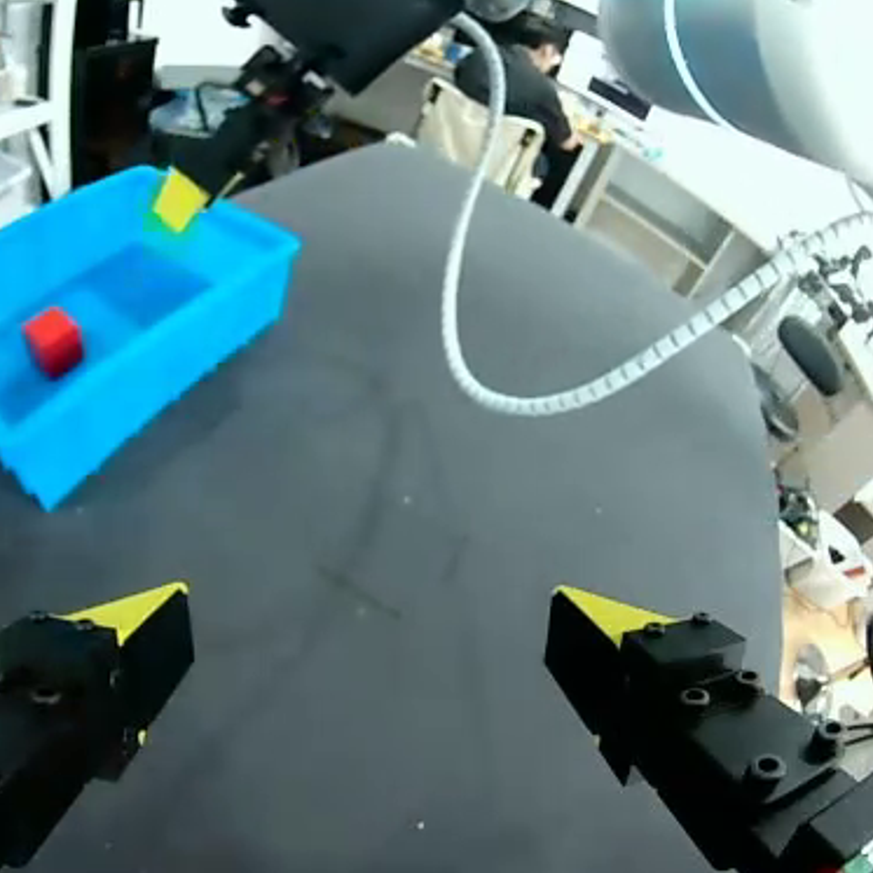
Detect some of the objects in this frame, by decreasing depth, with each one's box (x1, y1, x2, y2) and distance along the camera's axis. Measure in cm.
white shelving unit: [578, 140, 768, 300]; 240.8 cm
beige chair: [414, 77, 543, 197]; 156.4 cm
red cube: [21, 307, 82, 379]; 25.3 cm

